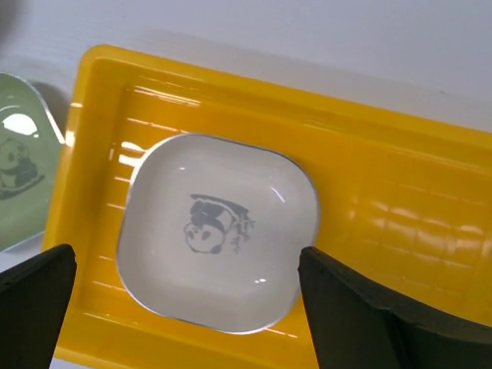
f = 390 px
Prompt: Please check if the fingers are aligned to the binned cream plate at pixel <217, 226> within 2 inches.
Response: no

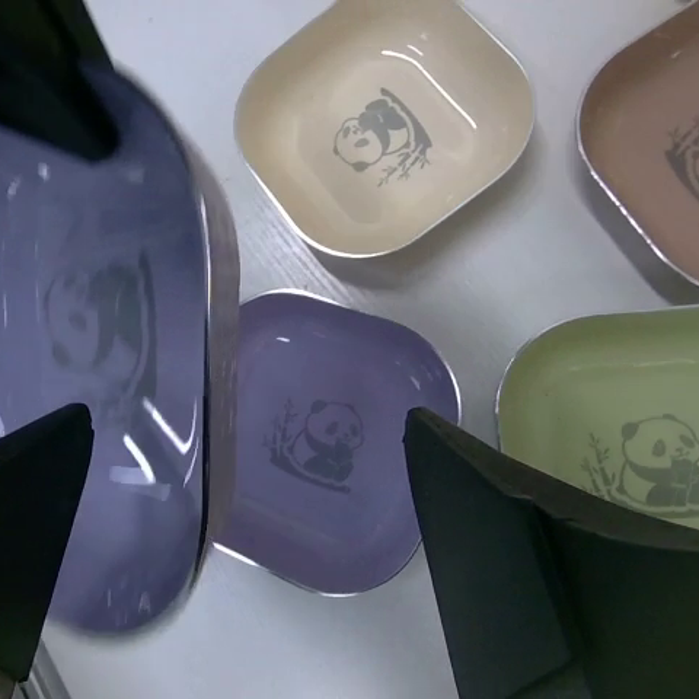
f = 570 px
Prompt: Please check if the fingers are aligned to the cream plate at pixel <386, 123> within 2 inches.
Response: no

